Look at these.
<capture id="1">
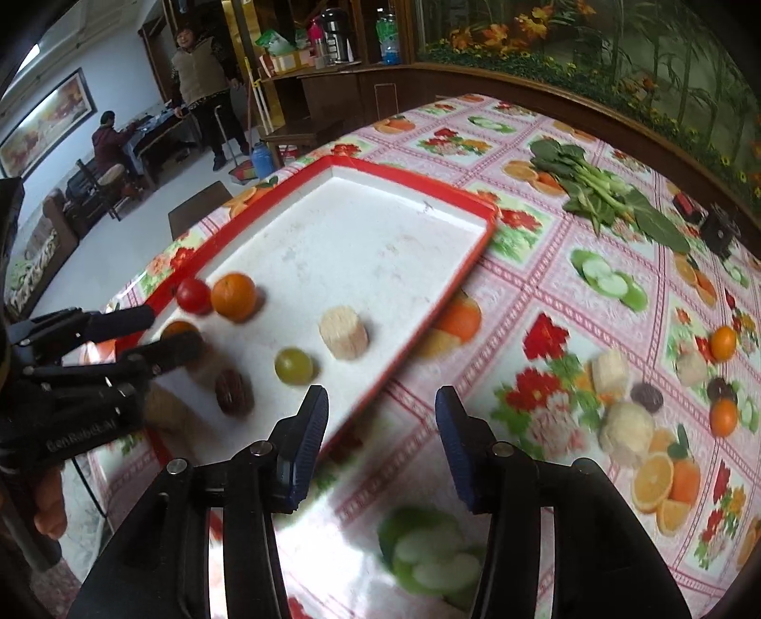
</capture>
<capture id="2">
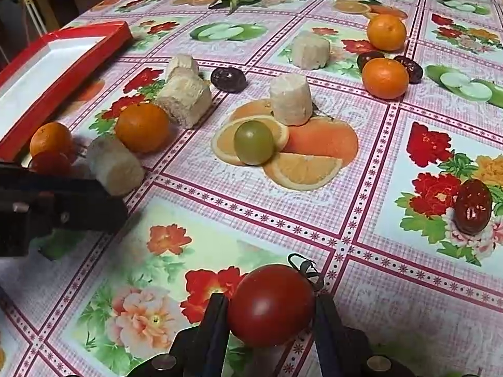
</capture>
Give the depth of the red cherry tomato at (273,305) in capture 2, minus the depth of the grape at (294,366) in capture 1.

-57 mm

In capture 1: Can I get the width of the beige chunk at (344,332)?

25 mm

